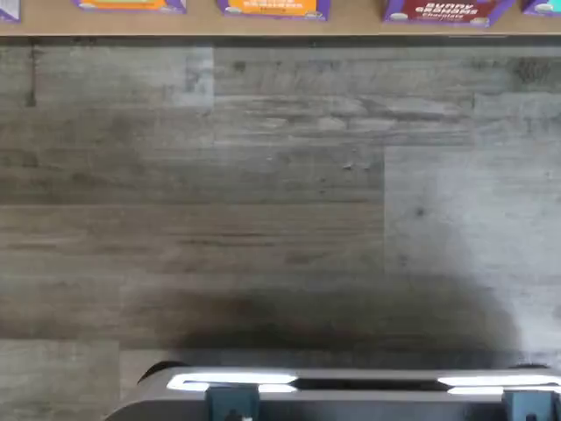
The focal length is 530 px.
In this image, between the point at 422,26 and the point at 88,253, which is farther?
the point at 88,253

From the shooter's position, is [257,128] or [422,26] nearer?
[422,26]

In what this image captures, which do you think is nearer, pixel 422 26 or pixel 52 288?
pixel 422 26

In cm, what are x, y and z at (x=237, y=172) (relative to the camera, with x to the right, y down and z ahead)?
(-7.3, -7.0, 77.0)

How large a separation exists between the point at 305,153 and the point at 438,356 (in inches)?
13.83

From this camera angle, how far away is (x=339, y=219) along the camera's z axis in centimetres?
76.7

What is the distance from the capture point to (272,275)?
77.3 centimetres

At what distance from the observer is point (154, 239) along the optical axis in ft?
2.551

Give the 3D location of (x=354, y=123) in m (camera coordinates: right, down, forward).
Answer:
(0.096, -0.140, 0.763)

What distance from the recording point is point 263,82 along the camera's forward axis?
76.6 centimetres

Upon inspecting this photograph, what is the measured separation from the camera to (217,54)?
2.518ft

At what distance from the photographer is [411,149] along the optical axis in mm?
761

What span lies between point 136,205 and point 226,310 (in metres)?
0.203

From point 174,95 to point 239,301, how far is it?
1.033 ft

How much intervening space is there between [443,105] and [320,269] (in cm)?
29.3

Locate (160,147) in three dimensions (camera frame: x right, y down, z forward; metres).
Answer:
(-0.186, -0.106, 0.773)

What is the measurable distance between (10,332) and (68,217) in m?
0.194

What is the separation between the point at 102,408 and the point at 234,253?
0.301 m

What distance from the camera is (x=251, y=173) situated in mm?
770

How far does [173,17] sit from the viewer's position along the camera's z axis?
0.698 m

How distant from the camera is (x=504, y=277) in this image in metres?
0.763
